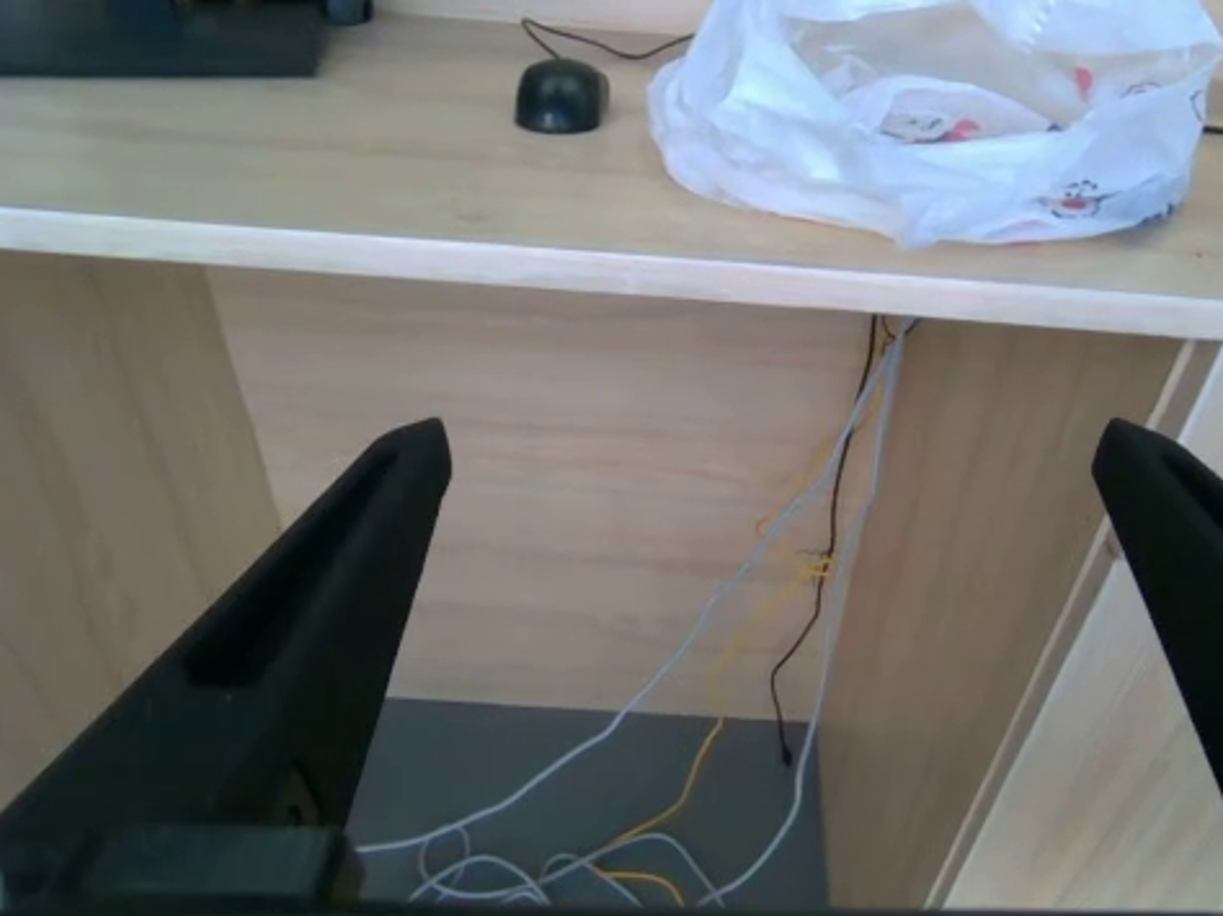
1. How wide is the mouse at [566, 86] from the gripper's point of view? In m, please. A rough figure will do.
0.05 metres
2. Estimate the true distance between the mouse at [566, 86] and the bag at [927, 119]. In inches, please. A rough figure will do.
8 inches
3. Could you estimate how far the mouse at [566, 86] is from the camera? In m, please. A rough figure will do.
0.50 metres
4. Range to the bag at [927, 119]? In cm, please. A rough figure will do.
49 centimetres
